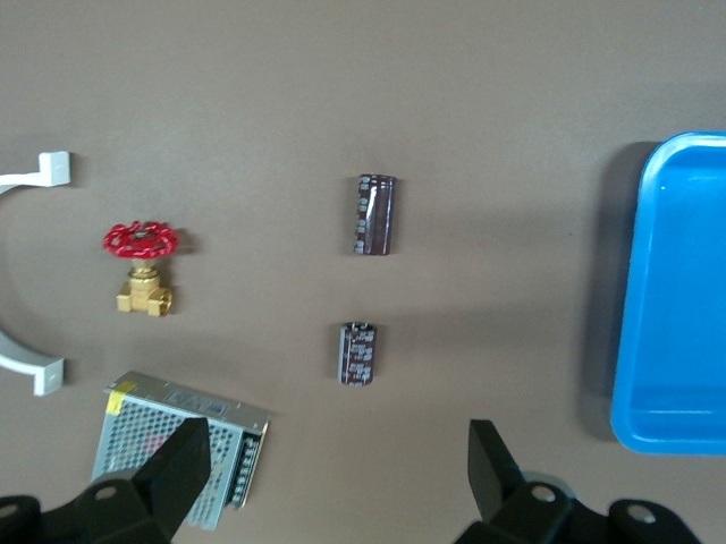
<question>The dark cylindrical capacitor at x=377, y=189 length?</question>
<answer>2.4 inches.</answer>
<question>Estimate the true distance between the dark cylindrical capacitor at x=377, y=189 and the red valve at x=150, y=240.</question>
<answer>Around 6.9 inches, point to point.</answer>
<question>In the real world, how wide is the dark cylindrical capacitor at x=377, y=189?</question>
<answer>Best guess: 1.1 inches.</answer>
